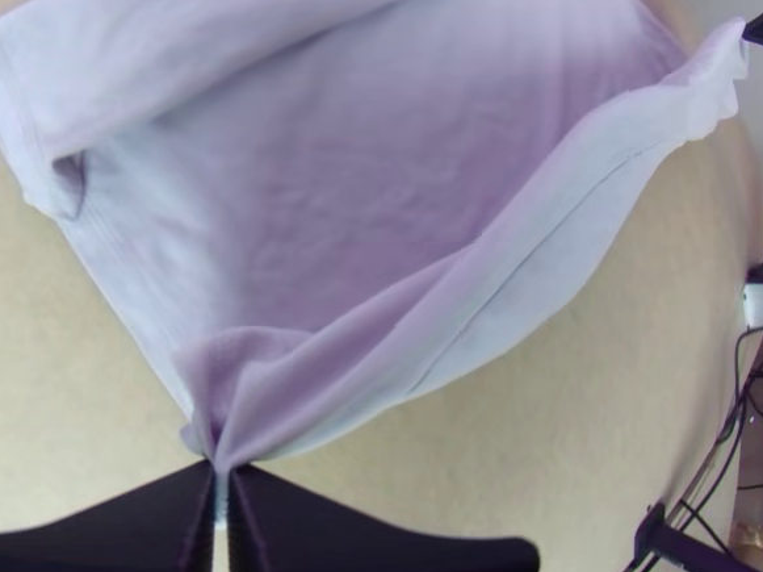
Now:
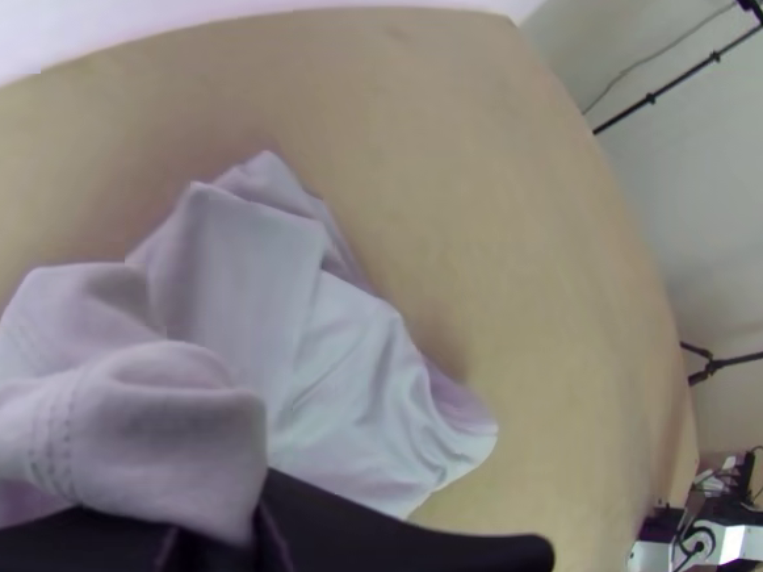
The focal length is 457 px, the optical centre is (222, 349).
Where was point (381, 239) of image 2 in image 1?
out of view
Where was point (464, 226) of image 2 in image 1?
out of view
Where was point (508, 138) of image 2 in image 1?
out of view
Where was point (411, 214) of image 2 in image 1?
out of view
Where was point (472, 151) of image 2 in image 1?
out of view
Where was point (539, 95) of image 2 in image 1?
out of view
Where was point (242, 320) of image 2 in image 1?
out of view
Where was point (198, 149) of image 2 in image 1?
out of view
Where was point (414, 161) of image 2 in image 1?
out of view
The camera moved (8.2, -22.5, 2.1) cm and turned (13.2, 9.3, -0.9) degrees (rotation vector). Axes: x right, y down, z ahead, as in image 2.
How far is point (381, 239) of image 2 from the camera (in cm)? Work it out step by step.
Same point in image 1: out of view, so can't triangulate
Depth by eye ≈ 28.4 cm
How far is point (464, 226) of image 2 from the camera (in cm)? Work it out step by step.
Same point in image 1: out of view, so can't triangulate
Depth by eye ≈ 30.6 cm
